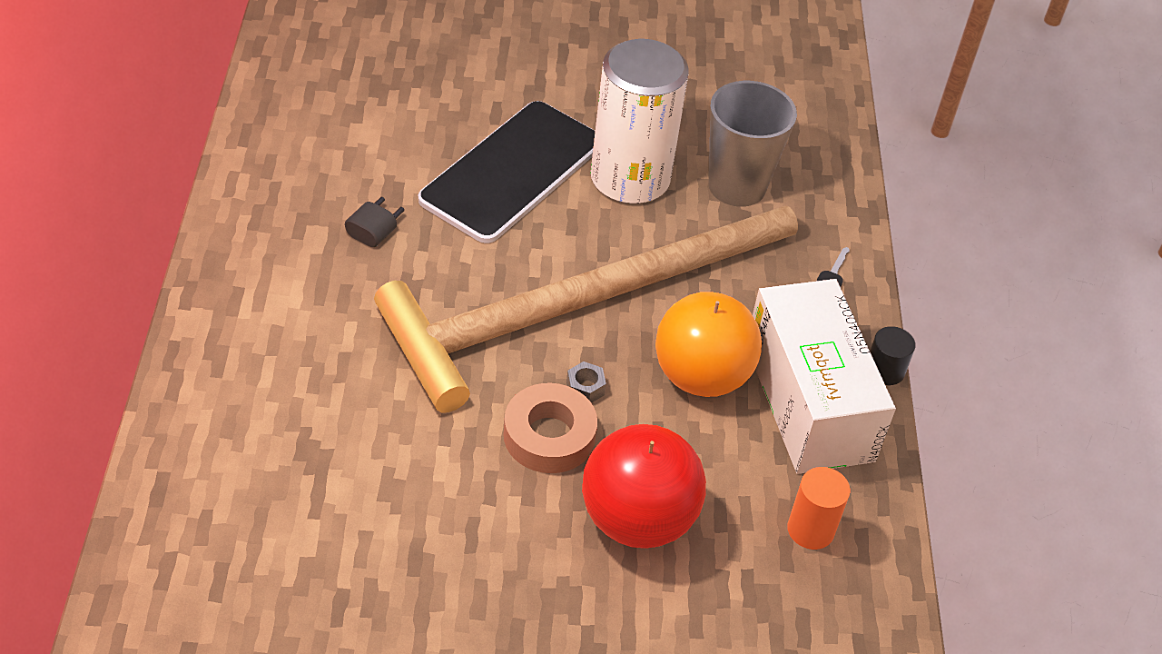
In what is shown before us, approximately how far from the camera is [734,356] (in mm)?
1067

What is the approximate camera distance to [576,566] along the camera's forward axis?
1.01 meters

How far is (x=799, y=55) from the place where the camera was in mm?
1382

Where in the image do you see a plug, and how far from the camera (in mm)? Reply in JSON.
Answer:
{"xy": [371, 222], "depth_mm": 1175}

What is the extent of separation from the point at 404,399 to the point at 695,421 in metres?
0.21

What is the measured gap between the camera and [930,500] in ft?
6.18

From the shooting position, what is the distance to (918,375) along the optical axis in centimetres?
201.5

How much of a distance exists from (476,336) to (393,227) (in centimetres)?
13.3

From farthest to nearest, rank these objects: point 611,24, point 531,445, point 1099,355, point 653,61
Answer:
1. point 1099,355
2. point 611,24
3. point 653,61
4. point 531,445

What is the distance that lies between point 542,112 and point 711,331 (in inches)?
12.49

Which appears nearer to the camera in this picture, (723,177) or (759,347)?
(759,347)

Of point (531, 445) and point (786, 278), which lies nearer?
point (531, 445)

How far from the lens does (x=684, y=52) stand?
1373 mm

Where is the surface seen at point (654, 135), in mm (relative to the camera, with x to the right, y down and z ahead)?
(56, -148, 1181)

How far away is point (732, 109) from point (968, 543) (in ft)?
2.71

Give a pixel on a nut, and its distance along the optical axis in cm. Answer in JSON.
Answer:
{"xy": [590, 375], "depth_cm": 111.0}

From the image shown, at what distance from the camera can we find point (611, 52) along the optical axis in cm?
117.2

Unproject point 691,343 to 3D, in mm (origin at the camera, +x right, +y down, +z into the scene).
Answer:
(77, 12, 1066)

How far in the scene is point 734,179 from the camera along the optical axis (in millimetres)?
1221
